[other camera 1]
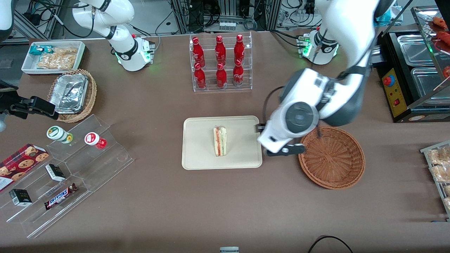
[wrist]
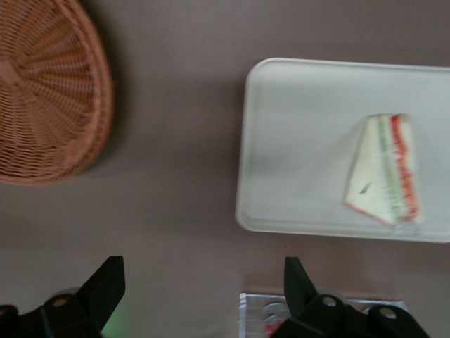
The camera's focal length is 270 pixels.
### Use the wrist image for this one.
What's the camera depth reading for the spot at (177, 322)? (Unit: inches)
22.7 inches

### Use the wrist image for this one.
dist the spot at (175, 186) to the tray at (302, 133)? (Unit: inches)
8.1 inches

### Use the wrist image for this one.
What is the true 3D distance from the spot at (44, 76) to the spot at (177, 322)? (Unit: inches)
20.2 inches

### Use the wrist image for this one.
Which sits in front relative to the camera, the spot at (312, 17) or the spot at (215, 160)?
the spot at (312, 17)

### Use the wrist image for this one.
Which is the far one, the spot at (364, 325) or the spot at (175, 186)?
the spot at (175, 186)

